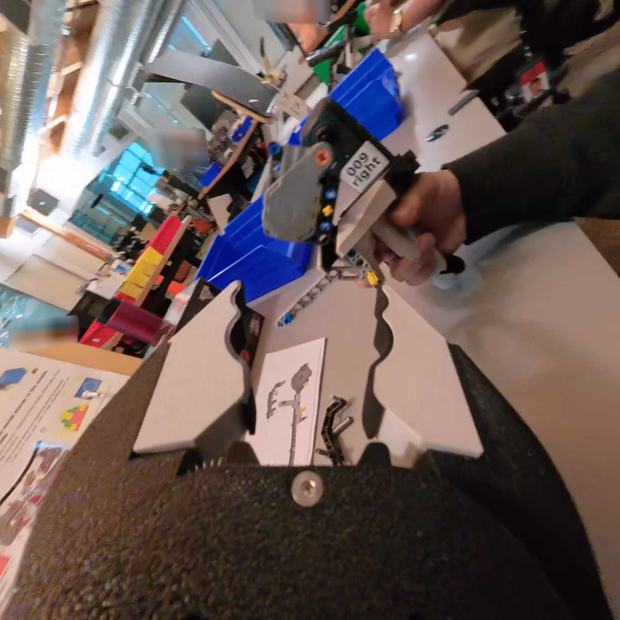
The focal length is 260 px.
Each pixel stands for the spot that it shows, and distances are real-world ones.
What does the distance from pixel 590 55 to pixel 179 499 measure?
205.0 centimetres

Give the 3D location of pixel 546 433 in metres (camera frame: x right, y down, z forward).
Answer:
(0.156, 0.081, 0.171)

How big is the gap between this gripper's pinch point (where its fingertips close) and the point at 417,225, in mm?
132

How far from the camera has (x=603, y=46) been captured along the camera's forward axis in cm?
113.7

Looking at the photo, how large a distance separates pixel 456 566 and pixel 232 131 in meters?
4.219

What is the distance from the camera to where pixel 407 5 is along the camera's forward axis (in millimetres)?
775

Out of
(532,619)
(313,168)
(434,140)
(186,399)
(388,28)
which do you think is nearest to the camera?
(532,619)

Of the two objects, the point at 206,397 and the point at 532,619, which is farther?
the point at 206,397

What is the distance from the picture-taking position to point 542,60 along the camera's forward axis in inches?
30.47

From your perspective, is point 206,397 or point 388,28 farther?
point 388,28

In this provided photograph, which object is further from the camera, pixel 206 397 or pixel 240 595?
pixel 206 397

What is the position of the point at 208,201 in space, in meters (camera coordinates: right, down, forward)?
(-1.254, -1.334, 3.213)

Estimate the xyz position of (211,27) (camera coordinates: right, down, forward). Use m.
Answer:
(-1.831, -5.276, 4.860)

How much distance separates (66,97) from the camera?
4.880 meters

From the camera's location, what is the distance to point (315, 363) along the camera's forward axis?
34.4 centimetres

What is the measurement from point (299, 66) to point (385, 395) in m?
5.906

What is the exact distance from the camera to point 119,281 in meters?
2.016

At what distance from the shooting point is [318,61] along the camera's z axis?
33.82 inches

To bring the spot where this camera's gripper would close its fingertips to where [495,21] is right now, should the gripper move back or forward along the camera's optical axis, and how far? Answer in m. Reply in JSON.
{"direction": "forward", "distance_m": 0.584}

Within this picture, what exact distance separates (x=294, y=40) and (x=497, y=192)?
10.209ft

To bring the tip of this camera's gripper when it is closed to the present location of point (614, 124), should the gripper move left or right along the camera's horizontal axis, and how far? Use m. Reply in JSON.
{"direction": "right", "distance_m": 0.220}

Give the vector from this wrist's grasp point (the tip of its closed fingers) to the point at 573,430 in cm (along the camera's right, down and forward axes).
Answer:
(16.5, 9.0, 1.1)

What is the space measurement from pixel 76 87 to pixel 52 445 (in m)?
7.507

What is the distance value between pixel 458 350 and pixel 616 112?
251 mm

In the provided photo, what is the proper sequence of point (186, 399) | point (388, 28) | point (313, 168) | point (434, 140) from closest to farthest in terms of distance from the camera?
point (186, 399)
point (313, 168)
point (434, 140)
point (388, 28)

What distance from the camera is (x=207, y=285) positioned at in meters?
0.433

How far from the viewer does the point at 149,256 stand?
73.68 inches
